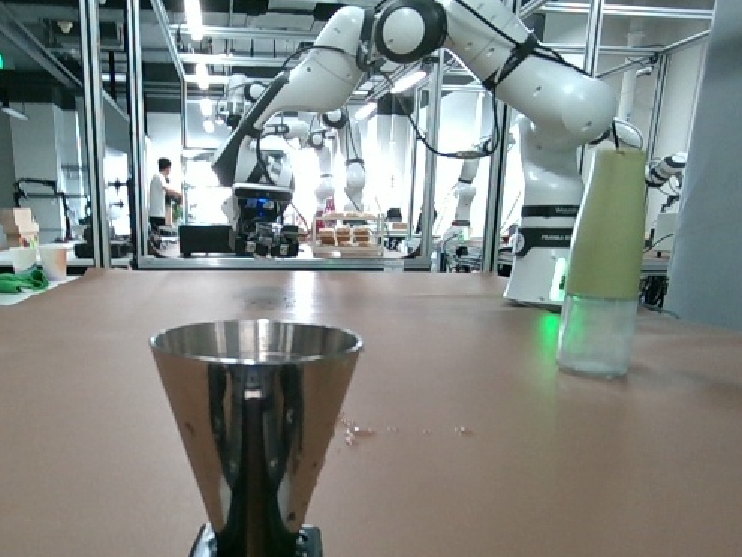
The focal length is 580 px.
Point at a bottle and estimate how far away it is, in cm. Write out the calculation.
Position in the image: (600, 307)
Endpoints: (591, 374), (621, 150)
Apparent span = sqrt((621 - 591)^2 + (374 - 150)^2) = 226 px
Real span ≈ 22.8 cm
Depth = focal length * real span / apparent span = 580 * 22.8 / 226 = 58.5 cm
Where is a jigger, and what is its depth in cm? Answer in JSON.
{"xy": [255, 390], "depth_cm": 11.4}
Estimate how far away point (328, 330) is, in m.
0.144
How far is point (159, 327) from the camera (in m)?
0.856
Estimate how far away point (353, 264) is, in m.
2.345
